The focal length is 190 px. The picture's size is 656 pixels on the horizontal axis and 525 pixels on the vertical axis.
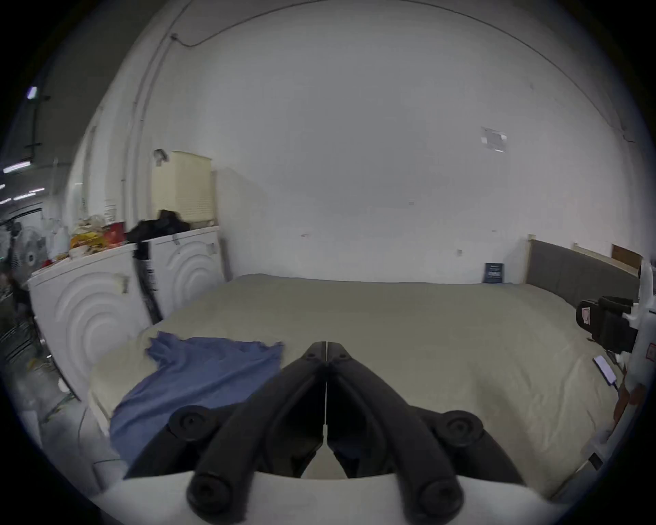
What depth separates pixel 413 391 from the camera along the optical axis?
35.4 cm

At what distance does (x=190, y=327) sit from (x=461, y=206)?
4.940 ft

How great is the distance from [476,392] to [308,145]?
1367mm

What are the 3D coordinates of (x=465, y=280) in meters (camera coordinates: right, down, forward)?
(0.897, 0.113, 1.069)

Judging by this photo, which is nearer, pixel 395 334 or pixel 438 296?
pixel 395 334

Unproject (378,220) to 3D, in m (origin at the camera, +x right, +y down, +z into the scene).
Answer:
(0.292, -0.250, 1.096)

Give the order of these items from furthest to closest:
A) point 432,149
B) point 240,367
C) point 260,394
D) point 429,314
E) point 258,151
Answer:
1. point 258,151
2. point 432,149
3. point 429,314
4. point 240,367
5. point 260,394

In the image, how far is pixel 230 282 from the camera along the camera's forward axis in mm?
1093

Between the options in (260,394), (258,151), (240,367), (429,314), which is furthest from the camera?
(258,151)

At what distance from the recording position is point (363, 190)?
3.512 ft

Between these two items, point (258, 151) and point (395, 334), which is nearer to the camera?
point (395, 334)

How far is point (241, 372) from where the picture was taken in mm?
409

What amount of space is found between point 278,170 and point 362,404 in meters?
1.290

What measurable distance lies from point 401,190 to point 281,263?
891 mm

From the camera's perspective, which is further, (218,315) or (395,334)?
(218,315)

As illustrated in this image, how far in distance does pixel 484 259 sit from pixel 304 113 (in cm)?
151.3

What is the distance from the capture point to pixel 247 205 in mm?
1218

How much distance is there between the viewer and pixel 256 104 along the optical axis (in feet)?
3.342

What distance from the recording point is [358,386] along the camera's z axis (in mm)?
68

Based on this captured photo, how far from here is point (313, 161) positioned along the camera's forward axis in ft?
3.530

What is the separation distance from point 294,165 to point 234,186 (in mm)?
463

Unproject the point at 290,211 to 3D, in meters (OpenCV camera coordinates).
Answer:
(-0.241, -0.328, 1.178)

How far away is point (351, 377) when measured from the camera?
75 millimetres
